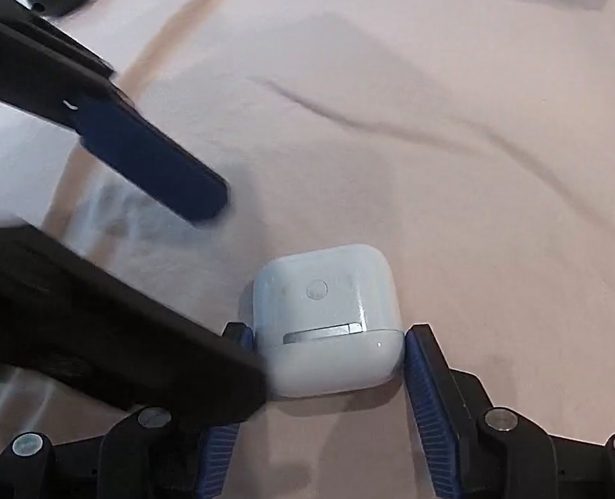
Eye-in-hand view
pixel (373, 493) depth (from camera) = 12.1 centimetres
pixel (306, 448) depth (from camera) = 13.1 centimetres
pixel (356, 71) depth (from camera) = 19.4 centimetres
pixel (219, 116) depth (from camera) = 19.8 centimetres
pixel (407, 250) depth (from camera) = 15.3 centimetres
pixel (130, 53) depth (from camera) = 23.8 centimetres
